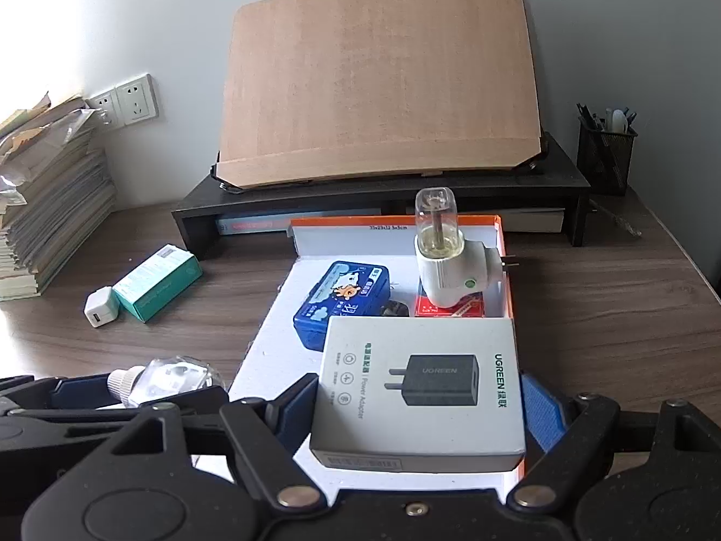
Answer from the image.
[INFO] the white charger box camera range: 12.8 centimeters
[INFO] estimated width of the white charger box: 6.7 centimeters
[INFO] sensor-to-pen holder distance: 51.3 centimeters
